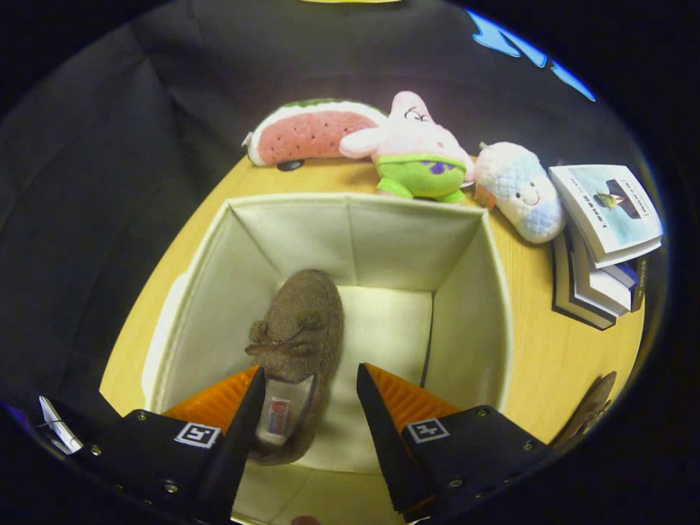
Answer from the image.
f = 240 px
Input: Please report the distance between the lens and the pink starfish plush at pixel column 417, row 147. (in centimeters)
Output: 28.4
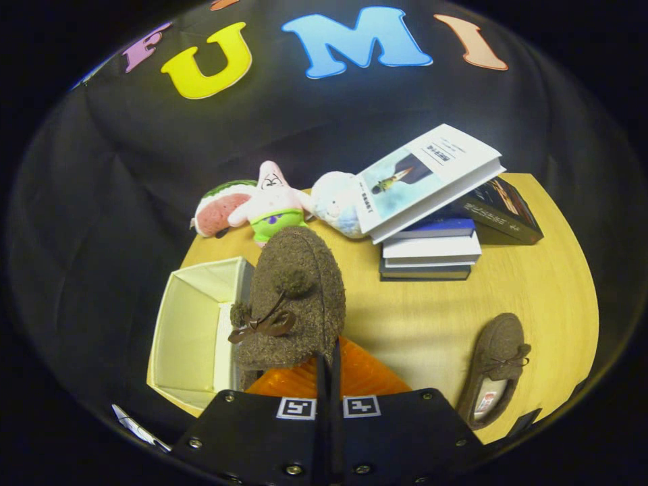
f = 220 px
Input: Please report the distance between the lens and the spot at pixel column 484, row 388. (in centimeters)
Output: 17.6
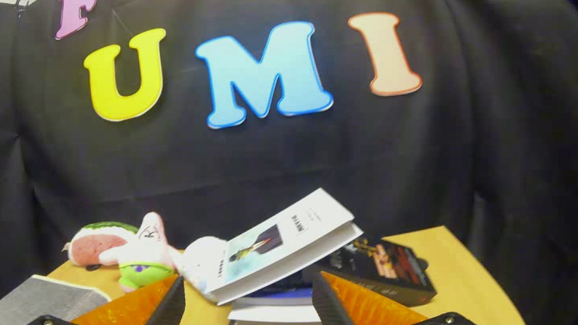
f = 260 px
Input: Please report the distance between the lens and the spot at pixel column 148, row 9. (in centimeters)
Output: 64.6
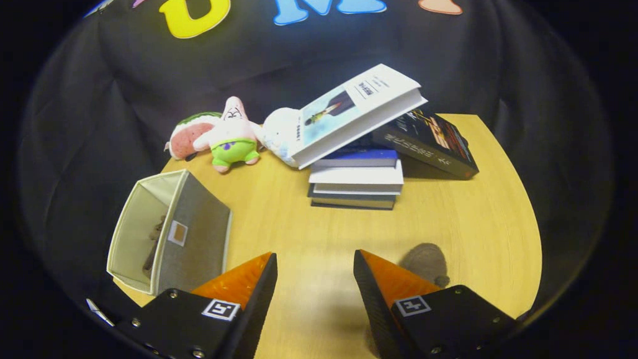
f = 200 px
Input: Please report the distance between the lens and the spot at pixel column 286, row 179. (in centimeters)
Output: 48.0
